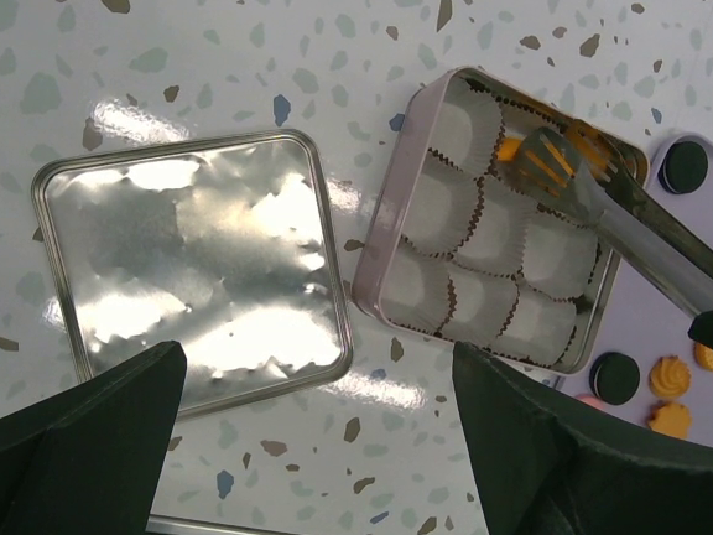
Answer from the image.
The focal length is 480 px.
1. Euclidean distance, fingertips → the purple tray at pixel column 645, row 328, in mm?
About 412 mm
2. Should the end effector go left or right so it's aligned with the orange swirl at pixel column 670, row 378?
Right
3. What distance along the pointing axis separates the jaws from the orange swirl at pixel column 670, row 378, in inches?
About 5 in
